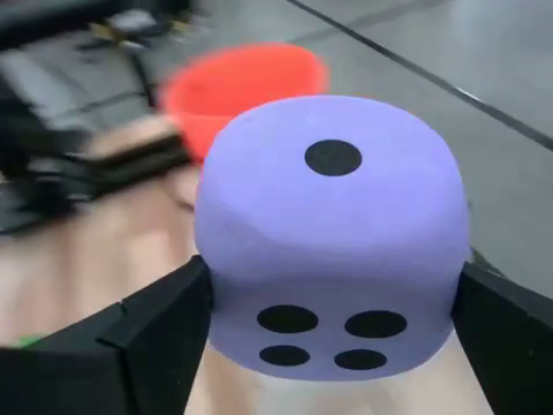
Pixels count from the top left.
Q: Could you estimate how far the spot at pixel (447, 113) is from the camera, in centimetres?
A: 206.1 cm.
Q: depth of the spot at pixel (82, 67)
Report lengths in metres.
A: 3.045 m.
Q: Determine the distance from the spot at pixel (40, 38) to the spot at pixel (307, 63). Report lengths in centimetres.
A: 59.3 cm.
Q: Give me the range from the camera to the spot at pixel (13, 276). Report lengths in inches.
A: 17.9 in.
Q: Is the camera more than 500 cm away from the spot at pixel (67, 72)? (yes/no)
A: No.
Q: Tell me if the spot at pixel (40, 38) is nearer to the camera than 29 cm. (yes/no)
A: No.
